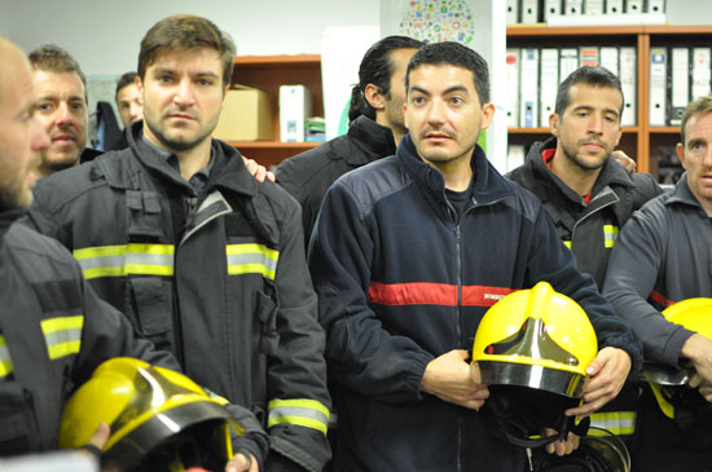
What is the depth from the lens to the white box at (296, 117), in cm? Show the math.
Edges: (295, 84), (295, 142)
Actual size across the view ≈ 35.1 cm
Size in pixels = 142 − 84 = 58 px
Focal length ≈ 770 px
Distance from the camera = focal length × actual size ÷ size in pixels = 770 × 35.1 ÷ 58 = 466.0 cm
